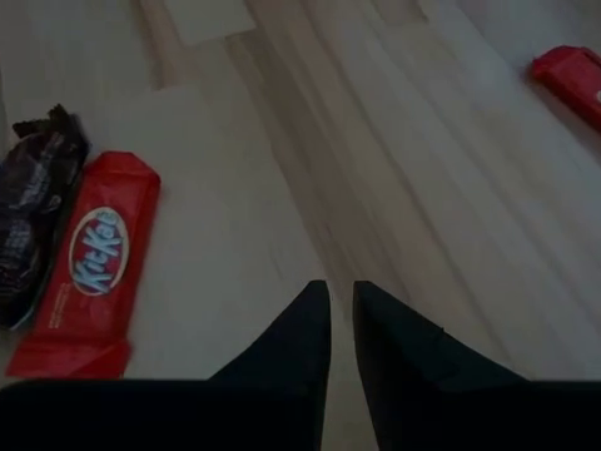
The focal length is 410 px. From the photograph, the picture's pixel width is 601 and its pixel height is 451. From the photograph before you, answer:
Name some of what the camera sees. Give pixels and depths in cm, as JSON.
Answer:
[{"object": "red KitKat bar", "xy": [87, 266], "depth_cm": 15.5}, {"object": "brown bar", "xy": [3, 232], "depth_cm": 14.9}]

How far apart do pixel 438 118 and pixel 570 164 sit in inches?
2.59

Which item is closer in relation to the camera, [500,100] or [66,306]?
[66,306]

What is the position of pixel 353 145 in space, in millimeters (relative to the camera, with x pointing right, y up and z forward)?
(25, 38, 195)

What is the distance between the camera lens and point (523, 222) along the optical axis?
17.8cm

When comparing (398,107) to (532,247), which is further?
(398,107)

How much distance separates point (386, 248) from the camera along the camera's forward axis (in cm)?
17.1

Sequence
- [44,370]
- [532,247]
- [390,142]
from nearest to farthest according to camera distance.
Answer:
[44,370]
[532,247]
[390,142]

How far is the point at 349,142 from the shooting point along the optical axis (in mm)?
196

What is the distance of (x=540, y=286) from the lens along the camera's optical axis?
0.541 feet

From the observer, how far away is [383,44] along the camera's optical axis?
0.743 ft

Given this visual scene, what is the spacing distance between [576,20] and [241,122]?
0.210 metres

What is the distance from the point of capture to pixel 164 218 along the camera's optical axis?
0.175 metres

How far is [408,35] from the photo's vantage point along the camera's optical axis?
0.755ft

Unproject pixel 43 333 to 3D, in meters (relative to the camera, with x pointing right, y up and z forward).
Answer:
(-0.092, -0.039, 0.145)

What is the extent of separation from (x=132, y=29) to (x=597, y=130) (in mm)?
252

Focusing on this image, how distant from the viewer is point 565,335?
0.512ft

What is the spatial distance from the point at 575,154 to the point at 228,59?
0.182 metres
